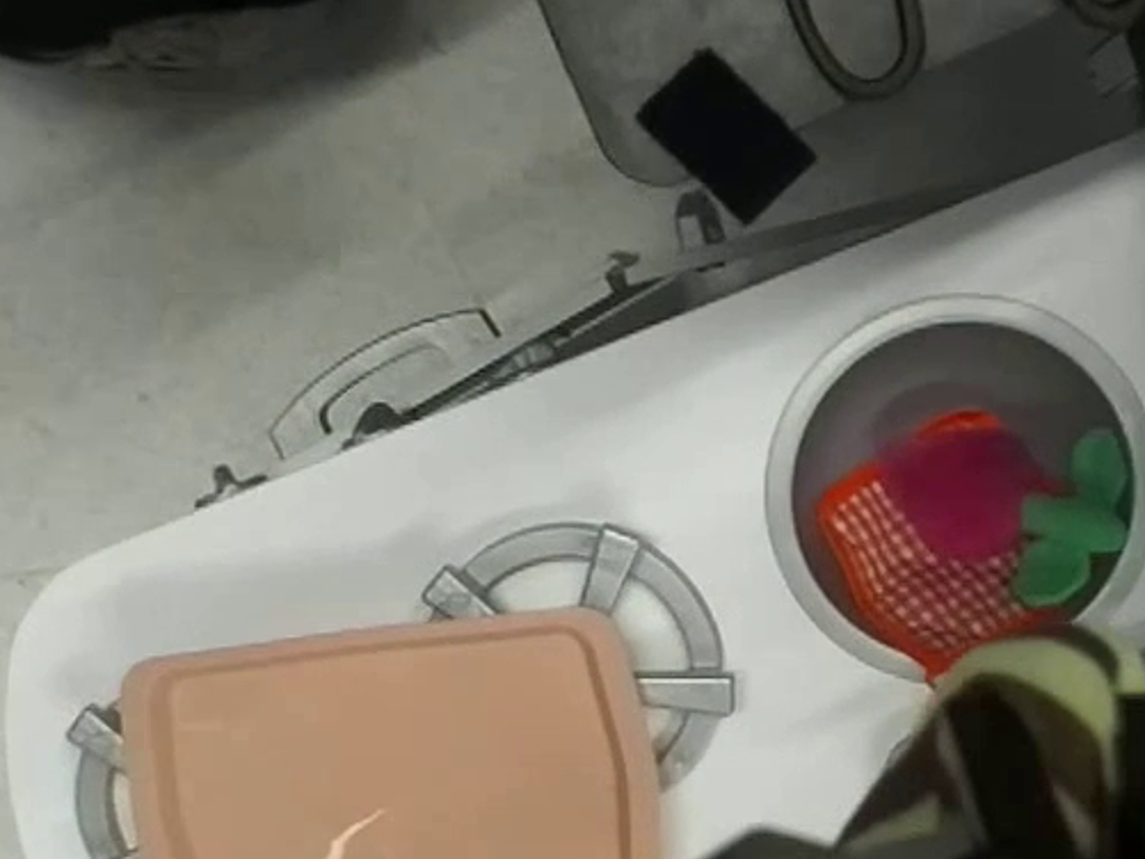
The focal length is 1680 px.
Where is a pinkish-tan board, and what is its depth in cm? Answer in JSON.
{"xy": [389, 787], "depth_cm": 72.5}
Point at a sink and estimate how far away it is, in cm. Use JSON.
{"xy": [986, 362], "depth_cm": 69.7}
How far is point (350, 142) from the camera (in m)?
1.128
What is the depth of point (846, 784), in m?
0.737
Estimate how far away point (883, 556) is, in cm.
72.6
